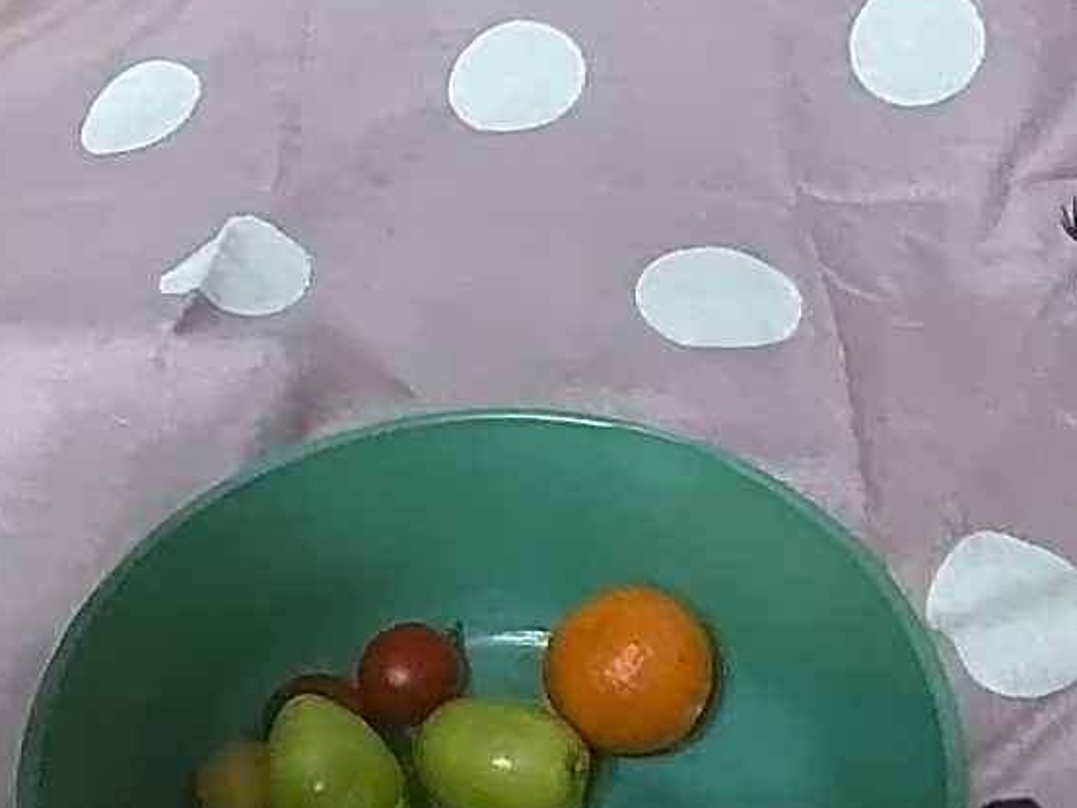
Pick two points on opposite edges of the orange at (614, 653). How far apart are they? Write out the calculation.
Actual span ≈ 4.6 cm
Opposite edges: (570, 611), (696, 729)
Span in pixels = √((696 − 570)² + (729 − 611)²) = 173 px
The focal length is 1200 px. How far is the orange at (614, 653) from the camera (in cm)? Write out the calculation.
Distance = focal length × actual span ÷ span in pixels = 1200 × 4.6 ÷ 173 = 31.9 cm
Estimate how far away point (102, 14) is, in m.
0.629
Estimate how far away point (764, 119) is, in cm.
54.2
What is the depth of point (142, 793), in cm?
28.6
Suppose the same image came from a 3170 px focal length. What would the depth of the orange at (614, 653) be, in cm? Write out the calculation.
Distance = focal length × actual span ÷ span in pixels = 3170 × 4.6 ÷ 173 = 84.3 cm
